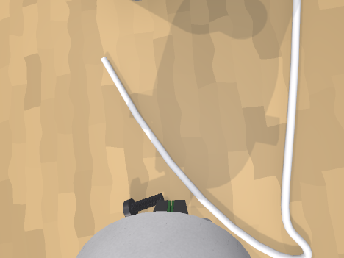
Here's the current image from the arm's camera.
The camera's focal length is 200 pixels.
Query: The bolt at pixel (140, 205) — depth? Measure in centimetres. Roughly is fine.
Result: ~15 centimetres
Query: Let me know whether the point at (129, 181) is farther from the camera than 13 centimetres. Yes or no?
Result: yes
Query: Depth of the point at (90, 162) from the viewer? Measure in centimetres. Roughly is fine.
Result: ~18 centimetres
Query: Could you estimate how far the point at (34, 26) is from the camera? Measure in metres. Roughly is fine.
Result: ~0.21 metres
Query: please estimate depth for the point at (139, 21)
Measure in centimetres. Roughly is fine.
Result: ~19 centimetres
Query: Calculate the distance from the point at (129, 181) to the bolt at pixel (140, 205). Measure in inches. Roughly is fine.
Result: ~1 inch
